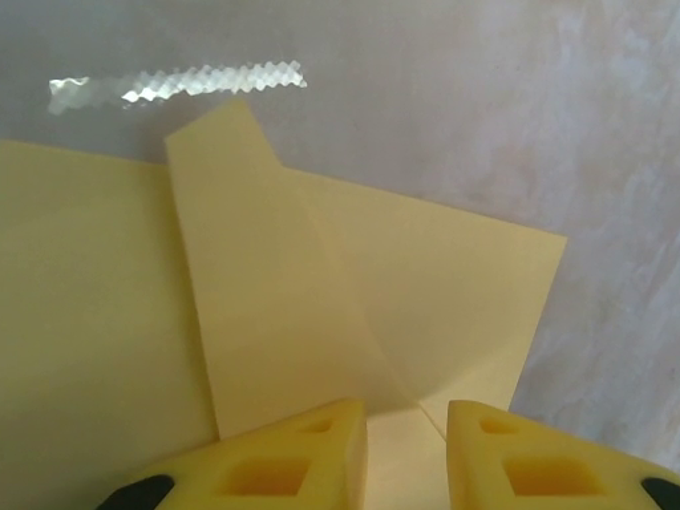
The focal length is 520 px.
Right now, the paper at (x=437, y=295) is 0.024 m from the gripper tips.
